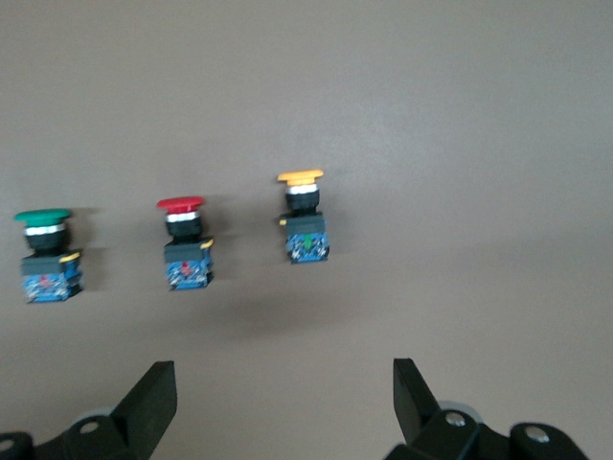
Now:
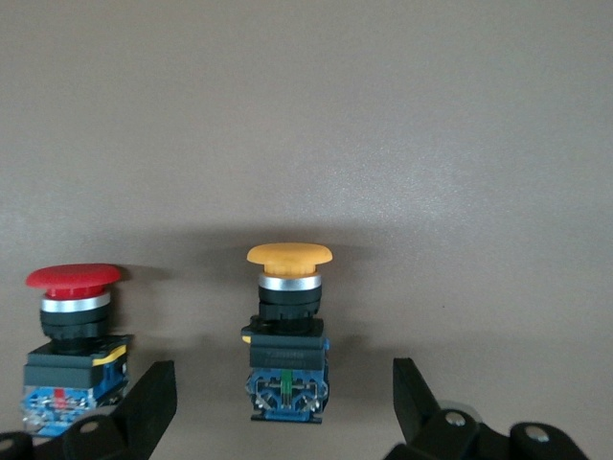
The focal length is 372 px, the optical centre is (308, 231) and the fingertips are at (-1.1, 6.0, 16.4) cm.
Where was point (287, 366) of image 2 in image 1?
[307, 232]
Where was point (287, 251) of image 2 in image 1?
[299, 172]
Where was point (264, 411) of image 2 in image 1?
[297, 258]
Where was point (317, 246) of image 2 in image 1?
[315, 169]
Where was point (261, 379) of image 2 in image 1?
[293, 242]
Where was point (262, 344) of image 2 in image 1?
[292, 223]
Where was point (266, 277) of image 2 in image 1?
[289, 187]
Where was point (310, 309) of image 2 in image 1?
[315, 201]
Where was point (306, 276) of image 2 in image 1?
[311, 184]
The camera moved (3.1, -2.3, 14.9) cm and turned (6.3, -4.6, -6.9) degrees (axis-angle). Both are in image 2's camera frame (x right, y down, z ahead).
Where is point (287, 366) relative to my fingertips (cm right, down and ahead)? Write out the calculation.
In image 1: (307, 232)
Lens distortion: small
Without the rotation = (307, 232) rotated by (-6.3, 4.6, 6.9) degrees = (334, 275)
Shift in y = 275 - 366 = -91 px
Pixels from centre = 275 - 231 = 44 px
Depth = (focal length * move down - pixels from centre * move ahead) / shift = (372 * (-2.3) - 44 * 14.9) / (-91) = (-855.6 - 655.6) / (-91) = -1511.2 / (-91) = 16.6 cm
Right of the camera = (x - centre x) * depth / focal length = (287 - 308) * 16.6 / 372 = -0.9 cm
Down from the camera = (y - centre y) * depth / focal length = (366 - 231) * 16.6 / 372 = 6.0 cm
Offset = (right, down, depth) - fingertips = (-0.9, 6.0, 16.6) - (-1.1, 6.0, 16.4) = (0.2, 0.0, 0.2) cm
Between the fingers? yes
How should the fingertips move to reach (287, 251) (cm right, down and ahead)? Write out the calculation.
In image 1: (299, 172)
Lens distortion: small
Without the rotation = (299, 172) rotated by (-6.3, 4.6, 6.9) degrees = (333, 214)
Shift in x = 333 - 287 = 46 px
Pixels from centre = 333 - 308 = 25 px
Depth = (focal length * move right - pixels from centre * move ahead) / shift = (372 * 3.1 - 25 * 14.9) / 46 = (1153.2 - 372.5) / 46 = 780.7 / 46 = 17.0 cm
Right of the camera = (x - centre x) * depth / focal length = (287 - 308) * 17.0 / 372 = -1.0 cm
Down from the camera = (y - centre y) * depth / focal length = (251 - 231) * 17.0 / 372 = 0.9 cm
Offset = (right, down, depth) - fingertips = (-1.0, 0.9, 17.0) - (-1.1, 6.0, 16.4) = (0.1, -5.1, 0.6) cm
Between the fingers? no
